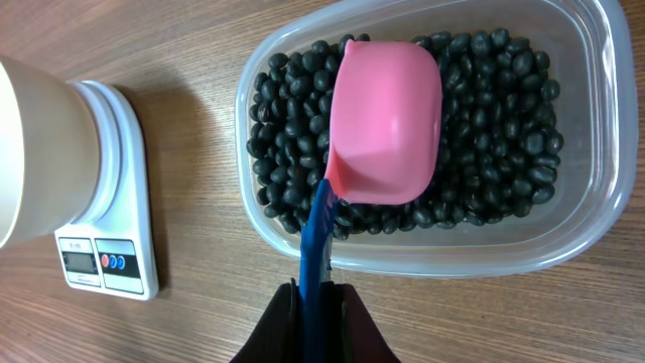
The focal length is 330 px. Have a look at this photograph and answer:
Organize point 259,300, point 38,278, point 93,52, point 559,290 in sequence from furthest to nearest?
point 38,278 > point 93,52 > point 259,300 > point 559,290

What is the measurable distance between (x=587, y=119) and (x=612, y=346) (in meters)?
0.127

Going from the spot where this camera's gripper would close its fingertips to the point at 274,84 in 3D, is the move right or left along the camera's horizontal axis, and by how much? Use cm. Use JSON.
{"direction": "left", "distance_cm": 2.1}

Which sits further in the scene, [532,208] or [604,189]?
[532,208]

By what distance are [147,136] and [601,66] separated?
338mm

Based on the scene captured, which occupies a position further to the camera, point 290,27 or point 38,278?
point 38,278

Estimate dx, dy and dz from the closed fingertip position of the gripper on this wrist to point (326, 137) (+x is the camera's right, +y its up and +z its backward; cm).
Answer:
(0.3, 5.5, -5.7)

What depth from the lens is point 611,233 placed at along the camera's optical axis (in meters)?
0.161

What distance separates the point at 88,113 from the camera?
283 mm

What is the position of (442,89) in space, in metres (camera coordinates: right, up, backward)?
(0.061, 0.045, -0.161)

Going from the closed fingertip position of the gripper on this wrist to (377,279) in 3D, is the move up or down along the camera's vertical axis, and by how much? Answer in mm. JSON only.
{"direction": "down", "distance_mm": 31}

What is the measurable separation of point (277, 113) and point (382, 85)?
0.185 ft

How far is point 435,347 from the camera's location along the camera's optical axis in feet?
0.667

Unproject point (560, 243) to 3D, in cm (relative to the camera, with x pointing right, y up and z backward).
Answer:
(8.3, -2.1, -11.1)

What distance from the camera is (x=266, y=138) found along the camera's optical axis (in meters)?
0.161

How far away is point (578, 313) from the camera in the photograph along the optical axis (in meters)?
0.169

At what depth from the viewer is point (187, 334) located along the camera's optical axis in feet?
1.013

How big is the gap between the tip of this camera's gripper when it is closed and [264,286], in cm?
18.1

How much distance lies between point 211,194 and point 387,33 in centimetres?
20.0

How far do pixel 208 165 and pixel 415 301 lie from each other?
198mm

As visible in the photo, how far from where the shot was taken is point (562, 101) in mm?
137

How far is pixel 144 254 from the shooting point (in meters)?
0.303

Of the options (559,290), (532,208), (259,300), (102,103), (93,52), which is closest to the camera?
(532,208)

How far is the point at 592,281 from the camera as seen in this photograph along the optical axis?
0.543 feet

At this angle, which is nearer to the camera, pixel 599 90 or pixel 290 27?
pixel 599 90

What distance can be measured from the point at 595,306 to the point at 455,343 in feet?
0.247

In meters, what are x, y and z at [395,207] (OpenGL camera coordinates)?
(0.038, -0.013, -0.161)
